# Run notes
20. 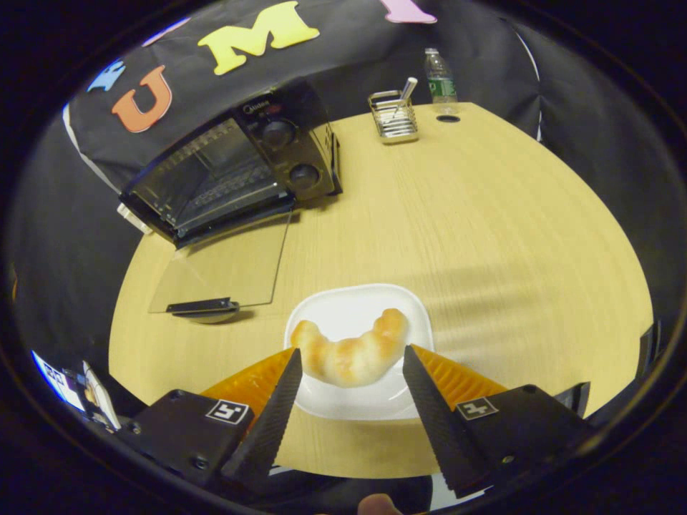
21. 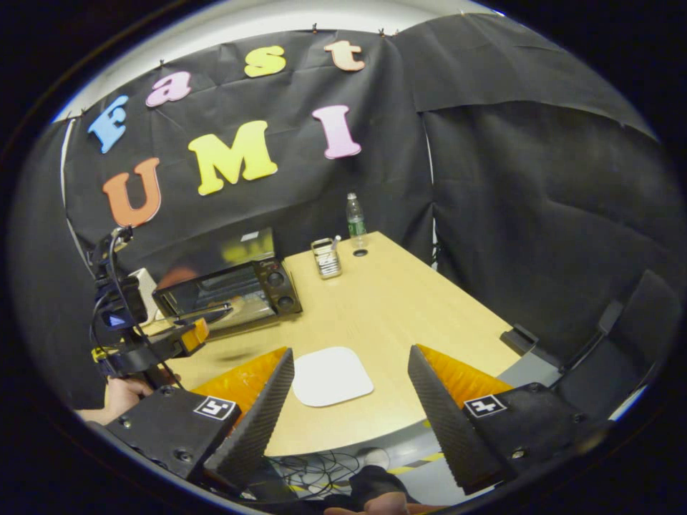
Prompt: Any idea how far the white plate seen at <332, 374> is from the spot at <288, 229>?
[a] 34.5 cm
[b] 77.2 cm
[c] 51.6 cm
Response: [b]

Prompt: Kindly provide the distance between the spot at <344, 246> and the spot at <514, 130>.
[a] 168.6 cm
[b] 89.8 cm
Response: [b]

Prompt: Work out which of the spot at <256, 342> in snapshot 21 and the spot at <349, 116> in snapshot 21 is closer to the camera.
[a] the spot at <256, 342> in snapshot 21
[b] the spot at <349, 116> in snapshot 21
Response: [a]

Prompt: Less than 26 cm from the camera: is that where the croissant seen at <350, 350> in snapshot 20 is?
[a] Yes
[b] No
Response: [a]

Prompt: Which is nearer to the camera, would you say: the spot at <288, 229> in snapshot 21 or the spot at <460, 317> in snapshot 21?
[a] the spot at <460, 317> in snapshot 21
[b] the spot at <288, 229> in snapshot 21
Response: [a]

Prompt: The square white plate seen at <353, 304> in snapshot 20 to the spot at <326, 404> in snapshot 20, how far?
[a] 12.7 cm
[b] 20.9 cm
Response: [a]

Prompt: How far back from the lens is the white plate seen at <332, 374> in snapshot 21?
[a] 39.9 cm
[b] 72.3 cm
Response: [a]

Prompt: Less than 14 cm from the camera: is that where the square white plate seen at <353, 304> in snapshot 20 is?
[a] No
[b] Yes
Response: [a]

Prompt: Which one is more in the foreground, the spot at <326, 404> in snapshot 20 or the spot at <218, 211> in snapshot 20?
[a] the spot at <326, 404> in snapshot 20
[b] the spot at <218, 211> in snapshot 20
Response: [a]

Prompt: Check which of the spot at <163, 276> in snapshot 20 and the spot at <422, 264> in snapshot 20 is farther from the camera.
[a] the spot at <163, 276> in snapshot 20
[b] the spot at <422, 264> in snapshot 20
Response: [a]

